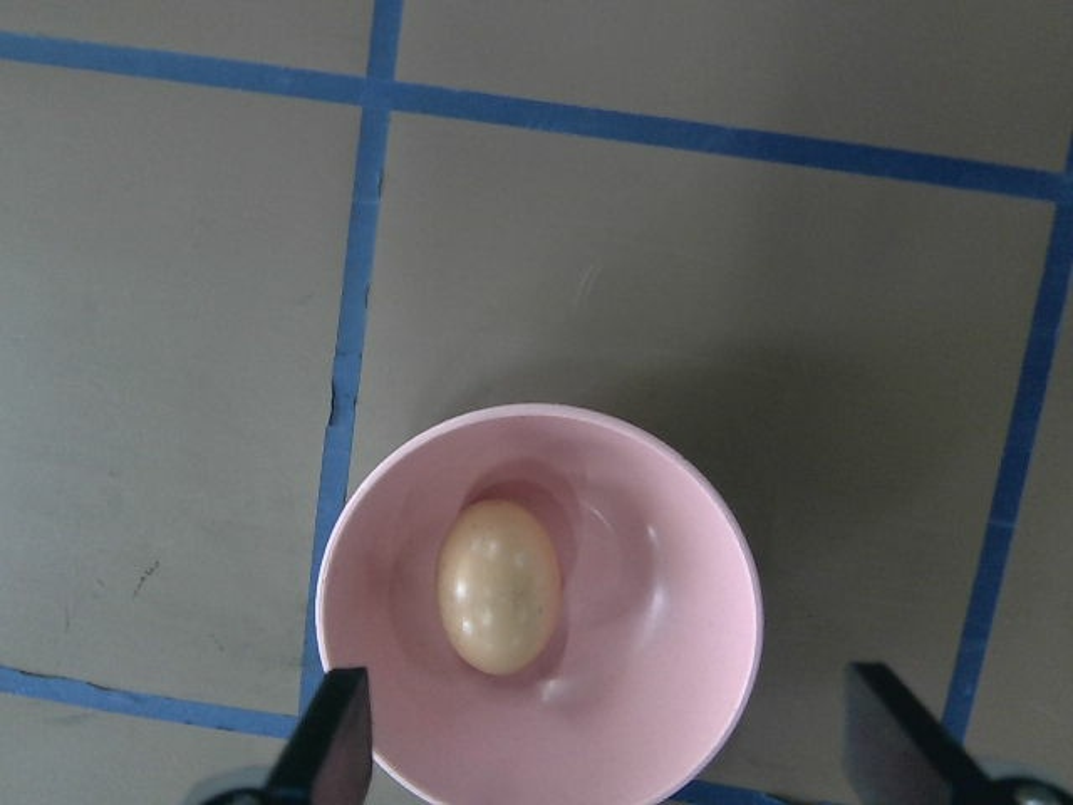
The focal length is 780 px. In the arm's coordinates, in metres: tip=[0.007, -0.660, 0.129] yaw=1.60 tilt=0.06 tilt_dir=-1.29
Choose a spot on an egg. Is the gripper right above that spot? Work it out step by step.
Egg: pixel (497, 574)
Spot straight below the gripper: (595, 524)
Error right in the image ≈ -0.032 m
Error up in the image ≈ -0.009 m
Image right, in the arm's axes = (cos(yaw), sin(yaw)) = (cos(1.60), sin(1.60)) = (-0.029, 1.000)
Image up, in the arm's axes = (-sin(yaw), cos(yaw)) = (-1.000, -0.029)
Move = error right * image right + error up * image up = -0.032 * (-0.029, 1.000) + (-0.009) * (-1.000, -0.029) = (0.010, -0.032) m
New position = tip + move = (0.007, -0.660) + (0.010, -0.032) = (0.017, -0.692) m
Distance to move = sqrt(0.010^2 + (-0.032)^2) = 0.034 m
Lined up (within 0.02 m)? 0.034 >= 0.02, so no
